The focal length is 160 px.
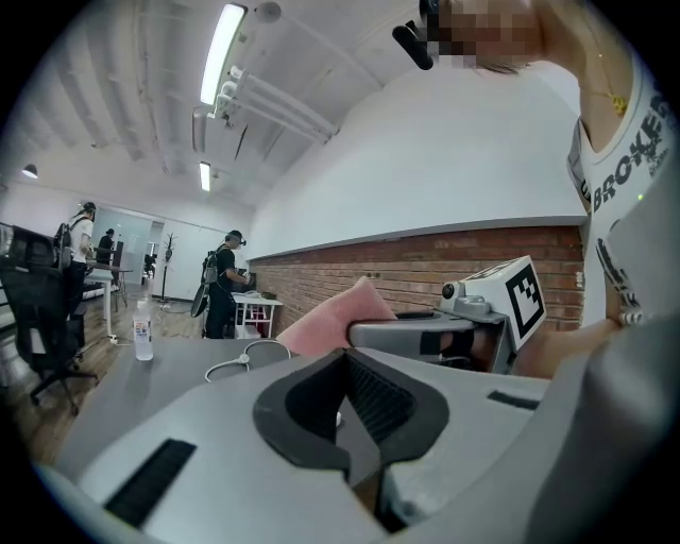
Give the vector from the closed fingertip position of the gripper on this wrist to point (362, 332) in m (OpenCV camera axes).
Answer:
(0.009, -0.003, 0.014)

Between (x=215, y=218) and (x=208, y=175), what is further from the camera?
(x=215, y=218)

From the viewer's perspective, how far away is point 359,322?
132 millimetres

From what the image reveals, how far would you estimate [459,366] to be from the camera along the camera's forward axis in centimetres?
10.5

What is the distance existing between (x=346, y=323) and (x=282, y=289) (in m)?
2.294

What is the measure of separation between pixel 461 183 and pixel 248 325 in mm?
2963

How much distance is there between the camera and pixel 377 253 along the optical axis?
42.33 inches

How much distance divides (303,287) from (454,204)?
1573 millimetres

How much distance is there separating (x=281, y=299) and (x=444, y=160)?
7.646 ft

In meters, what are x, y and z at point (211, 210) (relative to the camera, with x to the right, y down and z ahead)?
(-3.684, -1.677, 3.704)

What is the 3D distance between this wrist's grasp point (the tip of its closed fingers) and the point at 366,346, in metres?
0.018

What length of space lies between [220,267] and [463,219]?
237.2cm

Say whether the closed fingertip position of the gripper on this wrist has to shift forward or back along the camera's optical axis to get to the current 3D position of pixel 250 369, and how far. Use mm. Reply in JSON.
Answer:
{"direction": "forward", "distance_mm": 394}

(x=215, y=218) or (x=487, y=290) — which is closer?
(x=487, y=290)

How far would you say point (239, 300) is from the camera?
6.124 ft

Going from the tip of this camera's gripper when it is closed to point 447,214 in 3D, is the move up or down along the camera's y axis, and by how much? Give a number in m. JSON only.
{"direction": "up", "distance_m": 0.308}

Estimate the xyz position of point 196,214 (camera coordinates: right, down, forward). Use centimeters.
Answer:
(-404.6, -155.1, 344.1)

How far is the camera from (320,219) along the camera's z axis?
1.454 metres

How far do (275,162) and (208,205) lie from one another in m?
2.748

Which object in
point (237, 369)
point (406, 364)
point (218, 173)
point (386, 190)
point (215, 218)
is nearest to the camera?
point (406, 364)

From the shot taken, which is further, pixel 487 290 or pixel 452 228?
pixel 452 228

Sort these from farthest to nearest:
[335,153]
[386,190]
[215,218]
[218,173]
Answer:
[215,218], [218,173], [335,153], [386,190]

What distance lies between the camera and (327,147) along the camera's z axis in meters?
1.646

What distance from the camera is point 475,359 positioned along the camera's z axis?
0.324 feet

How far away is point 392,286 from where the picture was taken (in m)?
0.959

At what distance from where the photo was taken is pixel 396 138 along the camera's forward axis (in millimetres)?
903

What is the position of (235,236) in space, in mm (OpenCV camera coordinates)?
(-1427, -449, 1917)
